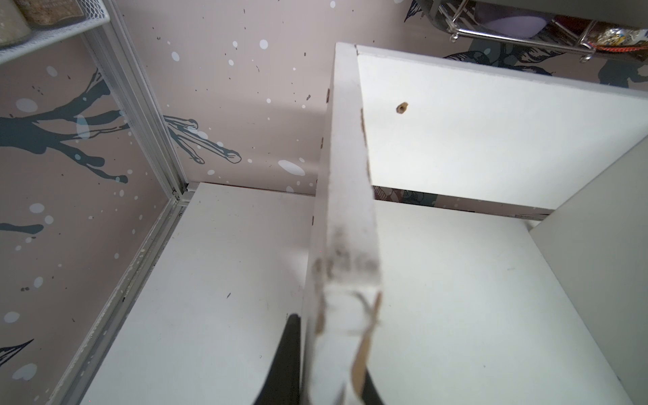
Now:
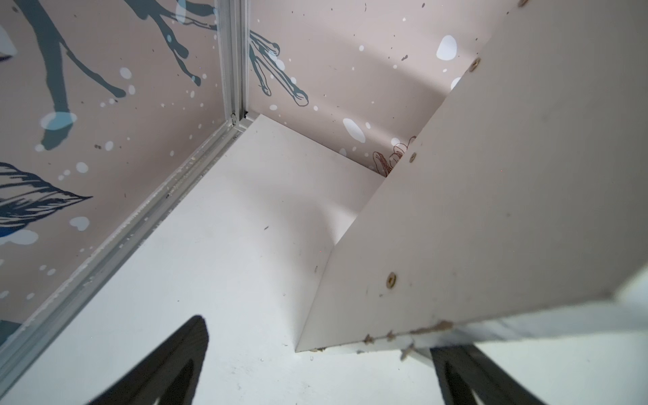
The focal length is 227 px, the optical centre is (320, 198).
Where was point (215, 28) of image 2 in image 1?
[127, 127]
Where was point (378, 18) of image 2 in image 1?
[273, 73]
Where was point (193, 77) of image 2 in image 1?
[118, 178]
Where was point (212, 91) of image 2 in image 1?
[144, 181]
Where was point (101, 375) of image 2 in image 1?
out of view
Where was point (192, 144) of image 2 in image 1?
[137, 237]
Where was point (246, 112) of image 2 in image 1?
[187, 185]
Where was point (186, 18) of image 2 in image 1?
[91, 132]
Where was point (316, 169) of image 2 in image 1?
[266, 217]
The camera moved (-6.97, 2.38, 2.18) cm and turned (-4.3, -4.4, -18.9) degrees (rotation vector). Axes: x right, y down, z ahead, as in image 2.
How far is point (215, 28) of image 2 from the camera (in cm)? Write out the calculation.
In image 1: (127, 127)
Lens distortion: small, but non-square pixels can throw off triangulation
Depth by eye ≈ 38.9 cm
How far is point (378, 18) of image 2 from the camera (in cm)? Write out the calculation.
In image 1: (273, 73)
Lens distortion: small, but non-square pixels can throw off triangulation
Depth by eye ≈ 35.4 cm
